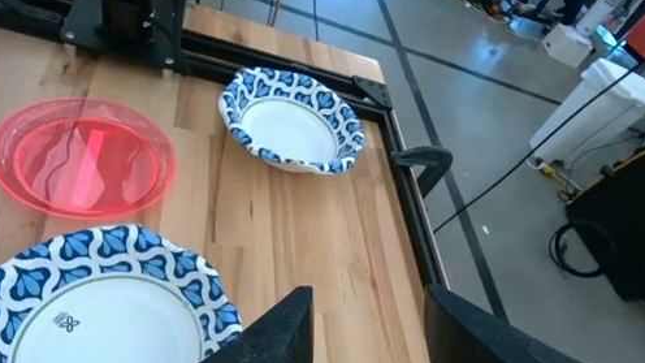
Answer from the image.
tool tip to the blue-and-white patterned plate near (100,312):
30.7 cm.
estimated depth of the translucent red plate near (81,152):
41.6 cm.
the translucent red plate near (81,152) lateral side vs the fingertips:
Left.
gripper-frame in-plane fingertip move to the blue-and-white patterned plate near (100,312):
Left by 19.9 cm and down by 12.6 cm.
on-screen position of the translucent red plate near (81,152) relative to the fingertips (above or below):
Above.
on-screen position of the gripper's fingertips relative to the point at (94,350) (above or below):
Above.
